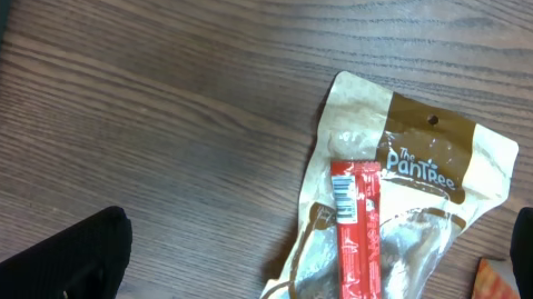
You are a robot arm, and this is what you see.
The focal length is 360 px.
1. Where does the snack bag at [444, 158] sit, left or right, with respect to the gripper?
right
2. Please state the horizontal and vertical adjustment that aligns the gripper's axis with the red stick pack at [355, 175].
right 2.7 cm, down 8.0 cm
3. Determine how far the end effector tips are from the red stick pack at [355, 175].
15.2 cm
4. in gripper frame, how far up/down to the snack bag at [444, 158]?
down 7.8 cm
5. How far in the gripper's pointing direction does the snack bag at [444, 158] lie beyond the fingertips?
14.2 cm
